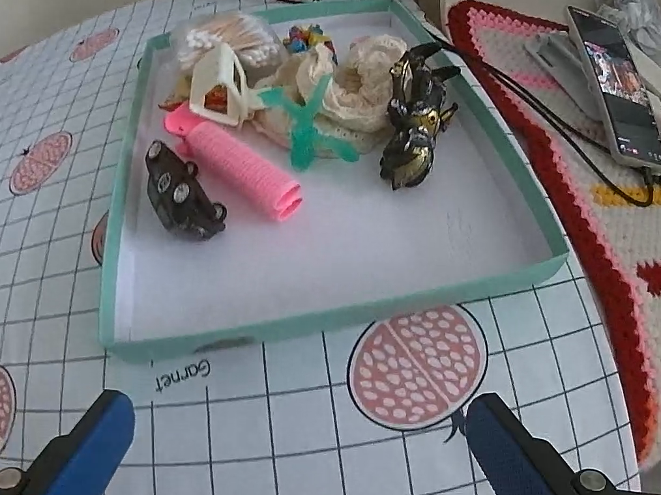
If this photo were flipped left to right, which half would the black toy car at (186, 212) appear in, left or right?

right

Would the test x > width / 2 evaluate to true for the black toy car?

no

